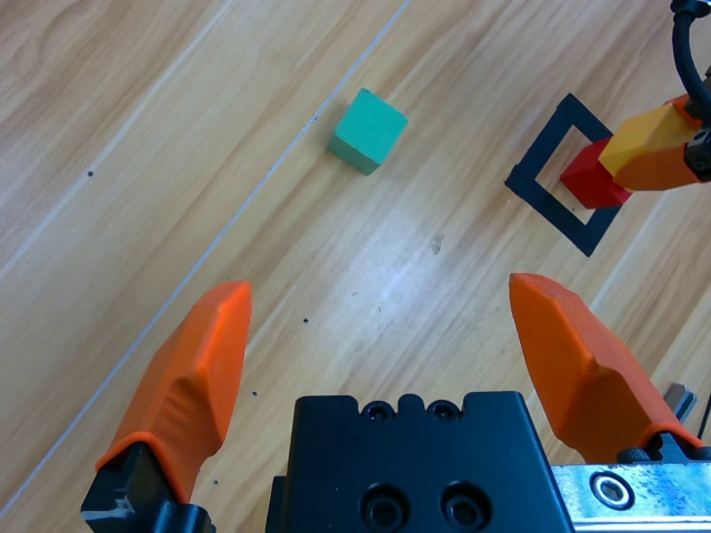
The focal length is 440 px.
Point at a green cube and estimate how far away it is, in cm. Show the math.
Pixel: (363, 138)
Opposite edges: (348, 162), (386, 103)
Size in pixels = √((386 − 348)² + (162 − 103)²) = 70 px
Real size ≈ 5.0 cm
Depth = focal length × real size ÷ size in pixels = 440 × 5.0 ÷ 70 = 31.4 cm
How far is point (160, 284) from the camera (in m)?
0.317
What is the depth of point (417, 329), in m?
0.354
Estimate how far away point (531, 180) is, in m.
0.372
